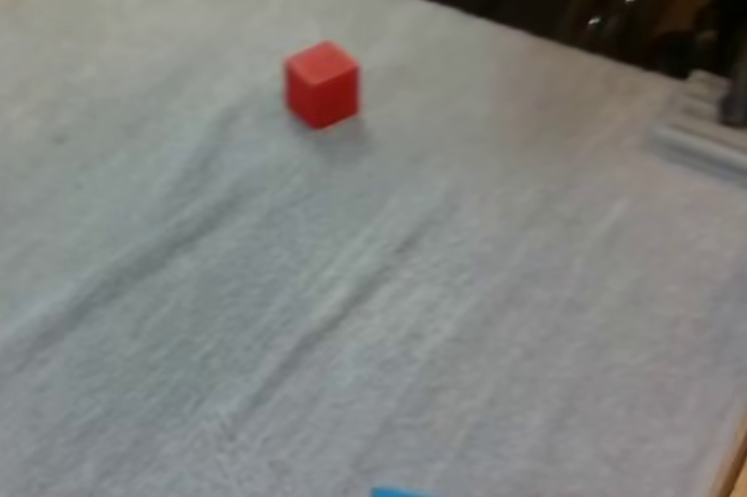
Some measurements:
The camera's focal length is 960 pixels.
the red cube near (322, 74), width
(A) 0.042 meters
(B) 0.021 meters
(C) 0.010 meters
(A) 0.042 meters
